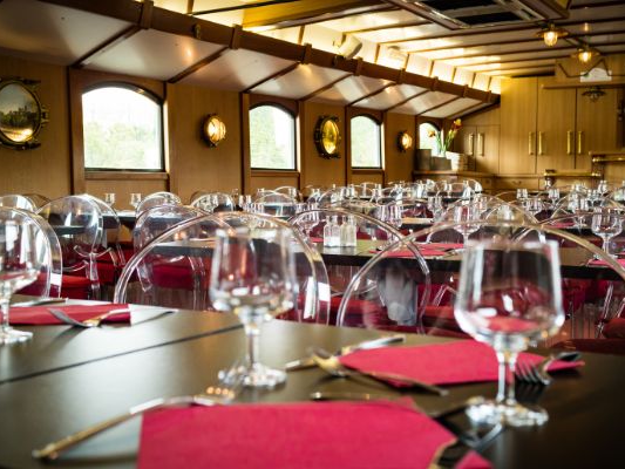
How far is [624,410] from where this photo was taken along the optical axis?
0.96 m

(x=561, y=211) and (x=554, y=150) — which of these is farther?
(x=554, y=150)

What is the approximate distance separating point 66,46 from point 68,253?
14.0ft

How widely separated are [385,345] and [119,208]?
30.2 feet

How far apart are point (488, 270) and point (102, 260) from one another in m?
5.43

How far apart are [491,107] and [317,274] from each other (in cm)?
1699

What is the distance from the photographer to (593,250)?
6.01 ft

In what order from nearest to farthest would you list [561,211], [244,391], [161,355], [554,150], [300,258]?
1. [244,391]
2. [161,355]
3. [300,258]
4. [561,211]
5. [554,150]

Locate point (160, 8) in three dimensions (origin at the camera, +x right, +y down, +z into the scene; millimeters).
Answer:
(-1634, -2420, 8755)

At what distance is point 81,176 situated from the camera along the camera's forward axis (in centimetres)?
951

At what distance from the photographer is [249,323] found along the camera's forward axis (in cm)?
107

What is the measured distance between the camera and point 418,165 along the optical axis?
1718 centimetres

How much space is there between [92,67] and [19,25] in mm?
1758

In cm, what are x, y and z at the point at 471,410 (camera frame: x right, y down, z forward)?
(19, 21, 95)

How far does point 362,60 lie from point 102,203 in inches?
282

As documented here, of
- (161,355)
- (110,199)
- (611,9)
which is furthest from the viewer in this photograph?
(611,9)

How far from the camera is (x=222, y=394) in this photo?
1.02m

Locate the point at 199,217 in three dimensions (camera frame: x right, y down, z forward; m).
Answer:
(-0.34, -0.05, 2.50)

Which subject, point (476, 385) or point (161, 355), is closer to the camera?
point (476, 385)

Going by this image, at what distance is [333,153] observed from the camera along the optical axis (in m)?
14.4

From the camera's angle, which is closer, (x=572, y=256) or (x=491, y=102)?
(x=572, y=256)

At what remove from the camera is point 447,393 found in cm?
104

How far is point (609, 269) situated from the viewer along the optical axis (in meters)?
2.55
